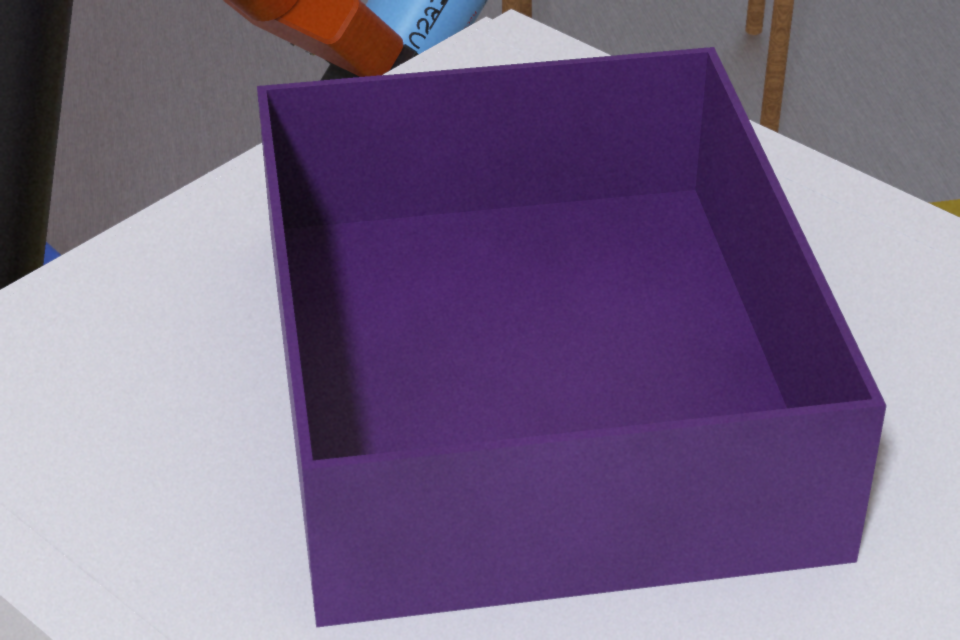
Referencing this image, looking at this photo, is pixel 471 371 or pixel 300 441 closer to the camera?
pixel 300 441

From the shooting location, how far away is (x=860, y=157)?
2.77 metres

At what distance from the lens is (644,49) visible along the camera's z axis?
3002 millimetres

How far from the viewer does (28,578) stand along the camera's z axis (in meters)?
0.44

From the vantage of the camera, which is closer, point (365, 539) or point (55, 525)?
point (365, 539)

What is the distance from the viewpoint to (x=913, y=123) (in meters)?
2.84

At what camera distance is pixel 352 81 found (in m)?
0.51

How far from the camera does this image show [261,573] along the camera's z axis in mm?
441

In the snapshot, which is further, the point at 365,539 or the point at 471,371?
the point at 471,371

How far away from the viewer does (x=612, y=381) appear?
0.49 meters

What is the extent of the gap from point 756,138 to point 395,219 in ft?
0.37

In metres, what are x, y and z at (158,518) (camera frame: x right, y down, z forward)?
(-0.079, 0.049, 0.455)

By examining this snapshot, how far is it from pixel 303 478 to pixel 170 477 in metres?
0.08

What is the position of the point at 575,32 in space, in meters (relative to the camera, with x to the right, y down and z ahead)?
(0.157, -0.473, 3.043)

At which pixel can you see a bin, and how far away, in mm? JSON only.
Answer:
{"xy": [549, 321], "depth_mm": 508}

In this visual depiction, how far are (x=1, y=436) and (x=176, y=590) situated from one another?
7.4 cm

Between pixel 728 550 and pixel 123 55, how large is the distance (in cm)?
267.8

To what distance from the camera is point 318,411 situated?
1.576 ft
